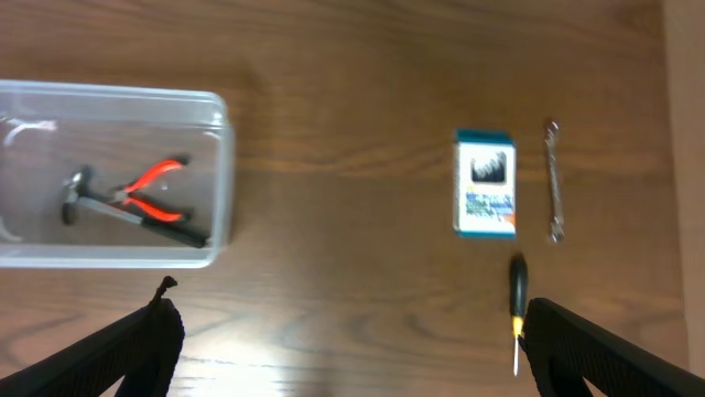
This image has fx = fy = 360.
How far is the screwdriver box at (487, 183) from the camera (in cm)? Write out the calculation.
Real span ≈ 8.1 cm
Edges: (455, 183), (515, 184)
Apparent span = √((515 − 455)² + (184 − 183)²) = 60 px
Distance = focal length × real span ÷ apparent span = 360 × 8.1 ÷ 60 = 48.6 cm
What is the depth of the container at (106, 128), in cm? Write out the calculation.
Real span ≈ 21.3 cm
Edges: (117, 87), (117, 267)
Apparent span = 267 − 87 = 180 px
Distance = focal length × real span ÷ apparent span = 360 × 21.3 ÷ 180 = 42.6 cm
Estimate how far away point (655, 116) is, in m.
0.528
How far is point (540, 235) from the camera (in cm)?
49.7
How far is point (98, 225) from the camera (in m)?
0.449
